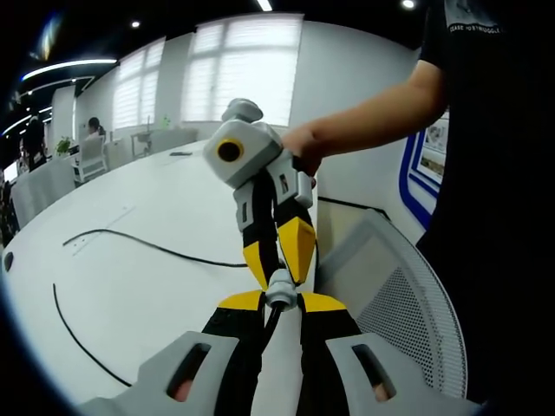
Q: The gland at <279, 290> — depth?
a) 0.4 feet
b) 0.2 feet
A: a
Q: Give me the range from the camera to pixel <263, 156>.
a) 0.6 feet
b) 1.2 feet
c) 2.3 feet
A: a
Q: Figure out whether pixel <299, 360> or pixel <348, 180> is nearer the camera.
a) pixel <348, 180>
b) pixel <299, 360>
A: b
Q: What's the depth to pixel <218, 72>?
a) 1.9 feet
b) 2.8 feet
c) 4.3 feet
d) 6.6 feet
A: d
Q: Distance from the gland at <279, 290> to pixel <263, 156>?
a) 0.4 feet
b) 2.1 feet
c) 0.2 feet
d) 1.0 feet
A: a
Q: Not the pixel distance, the real one: how far is pixel <211, 122> from pixel <271, 112>?
a) 3.1 feet
b) 6.4 feet
A: a
